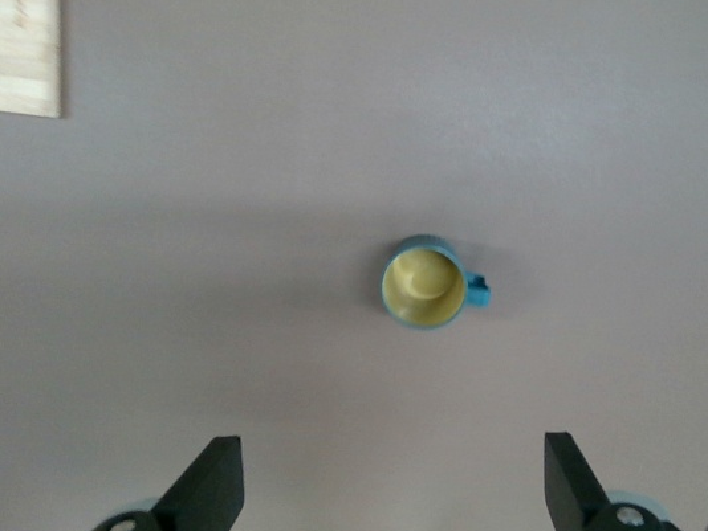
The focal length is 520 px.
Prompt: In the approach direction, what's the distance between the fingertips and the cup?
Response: About 408 millimeters.

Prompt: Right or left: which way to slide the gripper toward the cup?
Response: Right.

